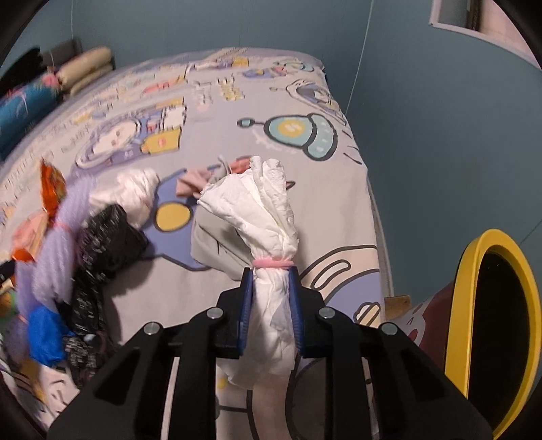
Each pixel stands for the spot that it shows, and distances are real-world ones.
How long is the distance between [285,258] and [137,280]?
0.137m

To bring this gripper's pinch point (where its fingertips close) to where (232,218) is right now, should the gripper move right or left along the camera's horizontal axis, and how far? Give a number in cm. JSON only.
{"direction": "left", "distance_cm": 2.5}

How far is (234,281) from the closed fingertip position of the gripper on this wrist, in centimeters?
4.8

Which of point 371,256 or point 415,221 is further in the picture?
point 415,221

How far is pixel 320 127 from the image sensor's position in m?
0.334

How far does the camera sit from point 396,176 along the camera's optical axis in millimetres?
709

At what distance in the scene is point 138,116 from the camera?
1.171 feet

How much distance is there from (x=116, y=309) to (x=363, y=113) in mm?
1391

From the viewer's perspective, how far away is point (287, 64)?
2.107 ft

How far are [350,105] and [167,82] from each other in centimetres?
131.1

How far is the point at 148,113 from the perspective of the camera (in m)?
0.361

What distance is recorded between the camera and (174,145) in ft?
0.924

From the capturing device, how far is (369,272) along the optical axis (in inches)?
7.01

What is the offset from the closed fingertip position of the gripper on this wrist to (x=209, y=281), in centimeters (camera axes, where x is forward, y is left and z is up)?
(3.2, 5.1, -1.4)

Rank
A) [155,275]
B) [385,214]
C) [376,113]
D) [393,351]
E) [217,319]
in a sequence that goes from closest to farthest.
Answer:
[393,351], [217,319], [155,275], [385,214], [376,113]

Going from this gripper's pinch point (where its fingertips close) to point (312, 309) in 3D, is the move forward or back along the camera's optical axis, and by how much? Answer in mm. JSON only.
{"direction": "back", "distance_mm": 46}

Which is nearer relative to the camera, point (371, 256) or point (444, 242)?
point (371, 256)

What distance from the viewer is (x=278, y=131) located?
1.004 feet

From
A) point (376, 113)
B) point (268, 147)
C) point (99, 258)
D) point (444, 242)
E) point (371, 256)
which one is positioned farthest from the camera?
point (376, 113)

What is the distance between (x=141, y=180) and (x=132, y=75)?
1060 millimetres

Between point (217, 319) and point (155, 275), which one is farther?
point (155, 275)

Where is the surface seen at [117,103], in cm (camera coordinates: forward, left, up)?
(43.4, 47.3, 36.0)

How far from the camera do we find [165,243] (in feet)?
0.596

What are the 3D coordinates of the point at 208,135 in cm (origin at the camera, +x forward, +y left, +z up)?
(29.6, 9.6, 13.2)

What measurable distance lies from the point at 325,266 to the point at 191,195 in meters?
0.163

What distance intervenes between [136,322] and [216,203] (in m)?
0.123

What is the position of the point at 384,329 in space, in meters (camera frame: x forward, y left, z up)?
(0.063, -0.044, -0.042)
